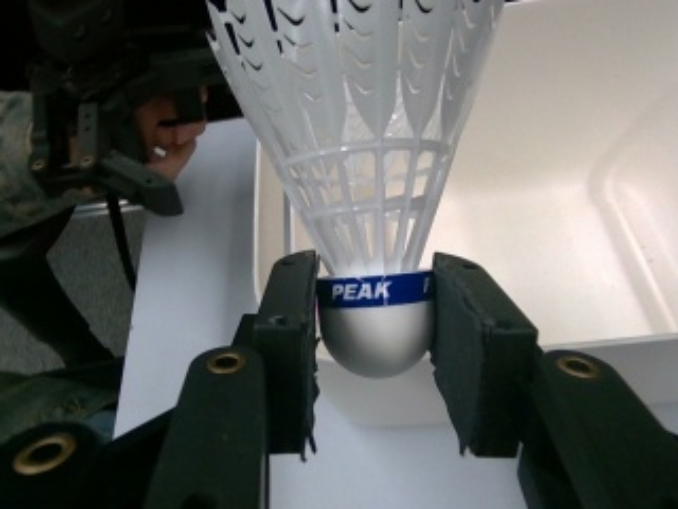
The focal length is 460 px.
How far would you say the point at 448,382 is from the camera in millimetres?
87

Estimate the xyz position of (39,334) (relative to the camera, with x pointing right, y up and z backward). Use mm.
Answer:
(-344, -91, -516)

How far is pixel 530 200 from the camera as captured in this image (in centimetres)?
34.8

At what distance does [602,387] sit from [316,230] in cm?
5.5

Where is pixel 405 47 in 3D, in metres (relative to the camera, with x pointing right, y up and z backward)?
(0.011, 0.034, -0.077)

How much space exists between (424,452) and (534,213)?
18.8 cm

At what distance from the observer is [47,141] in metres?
0.223

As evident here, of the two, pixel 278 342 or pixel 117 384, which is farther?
pixel 117 384

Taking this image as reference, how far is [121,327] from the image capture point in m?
1.118

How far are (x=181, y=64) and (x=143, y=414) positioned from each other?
0.225 meters

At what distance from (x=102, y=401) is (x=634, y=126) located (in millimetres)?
506

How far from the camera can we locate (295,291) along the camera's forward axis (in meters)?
0.085

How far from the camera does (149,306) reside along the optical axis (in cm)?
34.2

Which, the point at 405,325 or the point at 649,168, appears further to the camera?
the point at 649,168

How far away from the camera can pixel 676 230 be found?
300 millimetres

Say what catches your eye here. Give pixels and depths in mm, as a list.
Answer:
- white shuttlecock (357,136): 83 mm

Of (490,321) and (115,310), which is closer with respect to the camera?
(490,321)

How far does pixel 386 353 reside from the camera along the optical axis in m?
0.090
